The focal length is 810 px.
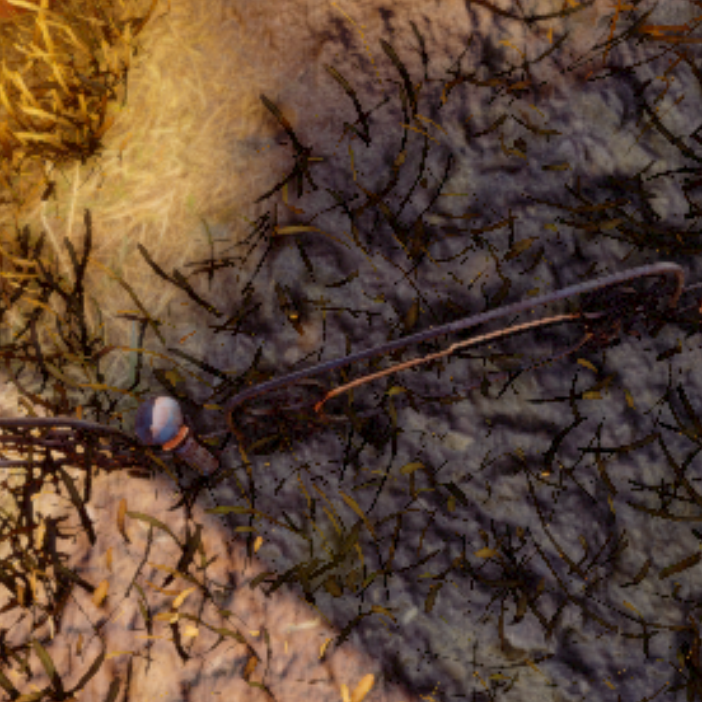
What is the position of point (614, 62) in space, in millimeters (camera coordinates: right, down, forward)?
(1064, -1183, 3219)

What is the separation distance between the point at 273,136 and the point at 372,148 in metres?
0.46

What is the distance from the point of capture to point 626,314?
3.24m

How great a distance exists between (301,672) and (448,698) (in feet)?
1.64

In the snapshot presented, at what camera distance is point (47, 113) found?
3.44 metres

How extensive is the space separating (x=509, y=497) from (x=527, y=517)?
9 centimetres

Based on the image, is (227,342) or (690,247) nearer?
(690,247)

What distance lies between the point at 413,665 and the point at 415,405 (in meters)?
0.86

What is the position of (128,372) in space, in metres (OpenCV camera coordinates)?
(-0.96, 0.07, 3.51)

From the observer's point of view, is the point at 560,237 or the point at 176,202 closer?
the point at 560,237

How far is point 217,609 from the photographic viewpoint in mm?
3123

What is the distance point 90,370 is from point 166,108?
4.15 feet

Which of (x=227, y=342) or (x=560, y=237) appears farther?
(x=227, y=342)

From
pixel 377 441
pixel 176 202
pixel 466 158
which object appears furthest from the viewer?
pixel 176 202

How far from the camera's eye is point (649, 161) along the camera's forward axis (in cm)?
323

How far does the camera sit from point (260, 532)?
10.5 ft

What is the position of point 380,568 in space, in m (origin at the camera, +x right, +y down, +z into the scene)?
(0.09, 0.74, 3.11)

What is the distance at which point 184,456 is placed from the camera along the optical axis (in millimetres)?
2936

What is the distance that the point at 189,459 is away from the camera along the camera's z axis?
2.97m

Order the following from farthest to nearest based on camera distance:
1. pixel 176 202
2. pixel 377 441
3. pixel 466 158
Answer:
pixel 176 202 > pixel 466 158 > pixel 377 441

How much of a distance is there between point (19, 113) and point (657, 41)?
2951 millimetres

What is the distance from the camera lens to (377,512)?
316 cm

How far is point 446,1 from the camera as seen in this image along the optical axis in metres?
3.27
